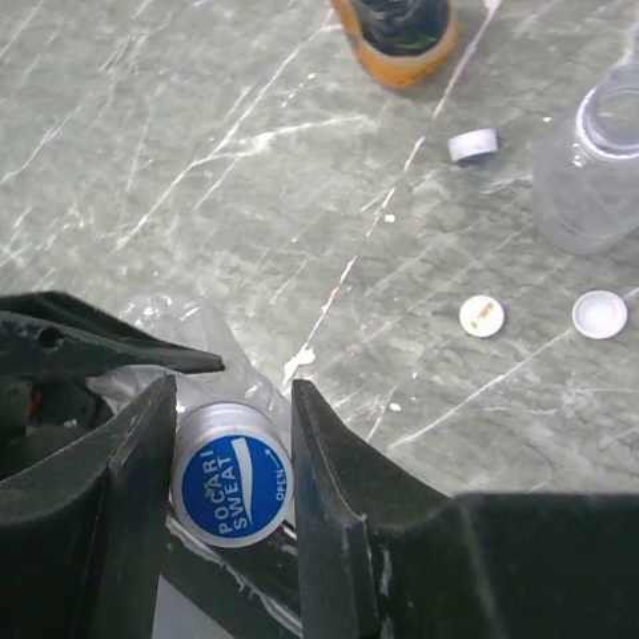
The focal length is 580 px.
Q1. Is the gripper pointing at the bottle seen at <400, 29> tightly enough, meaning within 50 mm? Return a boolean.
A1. False

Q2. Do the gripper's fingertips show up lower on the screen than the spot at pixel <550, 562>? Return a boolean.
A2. False.

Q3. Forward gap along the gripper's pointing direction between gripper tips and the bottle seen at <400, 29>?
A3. 250 mm.

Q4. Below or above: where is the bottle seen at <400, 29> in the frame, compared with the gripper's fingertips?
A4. Above.

